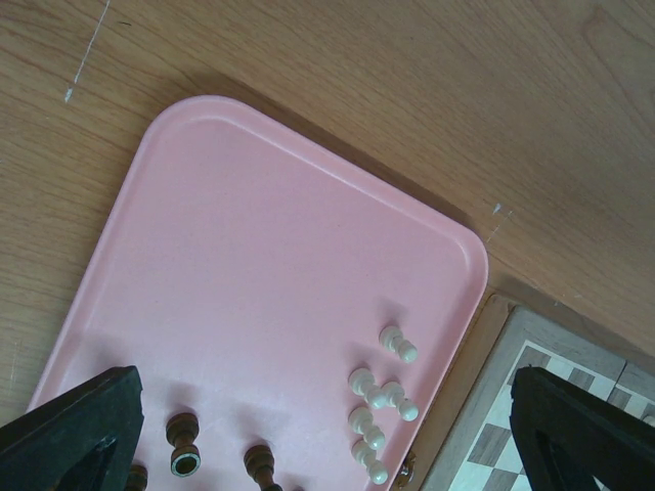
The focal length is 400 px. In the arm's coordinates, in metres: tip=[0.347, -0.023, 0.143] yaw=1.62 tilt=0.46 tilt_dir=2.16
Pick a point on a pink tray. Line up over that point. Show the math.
Pink tray: at (256, 261)
Where the gripper would land: (233, 268)
Gap right in the picture ≈ 0.013 m
Gap up in the picture ≈ 0.002 m
Picture right, in the arm's axes = (cos(yaw), sin(yaw)) = (cos(1.62), sin(1.62)) = (-0.049, 0.999)
Picture up, in the arm's axes = (-sin(yaw), cos(yaw)) = (-0.999, -0.049)
Move = gap right × picture right + gap up × picture up = 0.013 × (-0.049, 0.999) + 0.002 × (-0.999, -0.049) = (-0.003, 0.013) m
New position = tip + move = (0.347, -0.023) + (-0.003, 0.013) = (0.344, -0.010) m
Length of the move = √((-0.003)² + 0.013²) = 0.013 m
Lined up before the move (within 0.02 m)? 0.013 < 0.02, so yes
